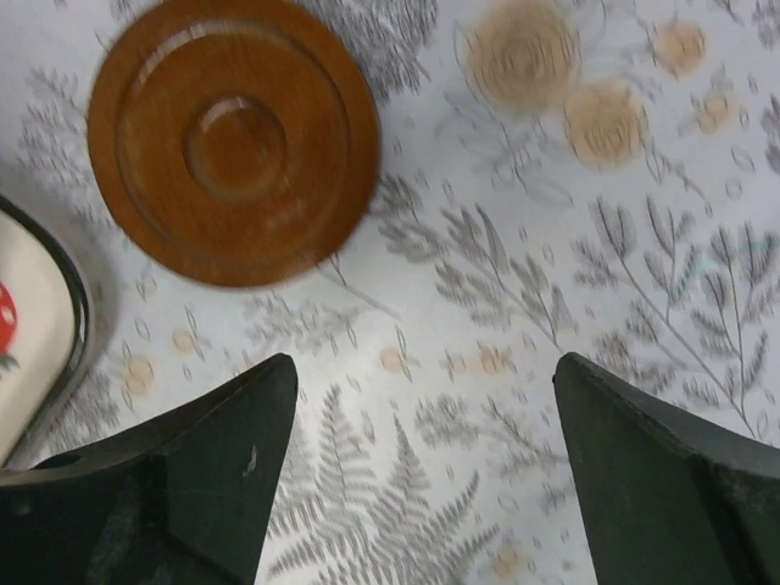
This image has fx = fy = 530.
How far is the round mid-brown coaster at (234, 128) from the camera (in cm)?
20.0
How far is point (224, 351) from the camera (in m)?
0.22
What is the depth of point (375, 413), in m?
0.23
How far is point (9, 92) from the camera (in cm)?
20.3
